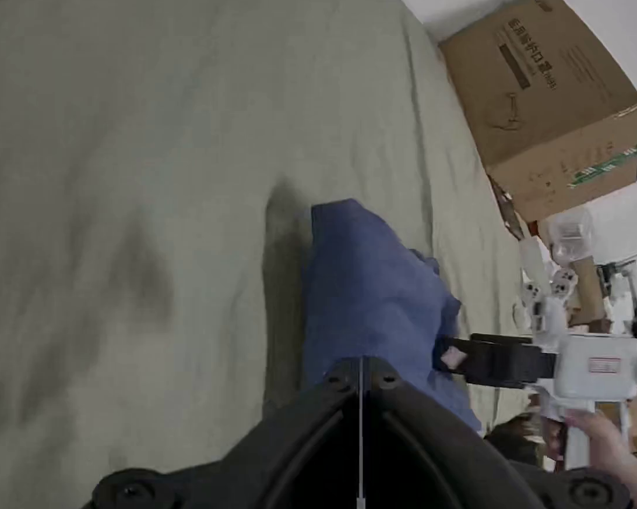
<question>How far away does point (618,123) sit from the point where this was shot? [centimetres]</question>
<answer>Estimated at 56.9 cm.</answer>
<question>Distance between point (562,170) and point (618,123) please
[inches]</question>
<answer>9.3 in or so.</answer>
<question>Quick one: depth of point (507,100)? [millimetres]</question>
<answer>It's roughly 781 mm from the lens.</answer>
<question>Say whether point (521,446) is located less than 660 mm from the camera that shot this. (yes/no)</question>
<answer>Yes.</answer>
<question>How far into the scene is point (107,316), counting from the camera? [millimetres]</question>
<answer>138 mm or so.</answer>
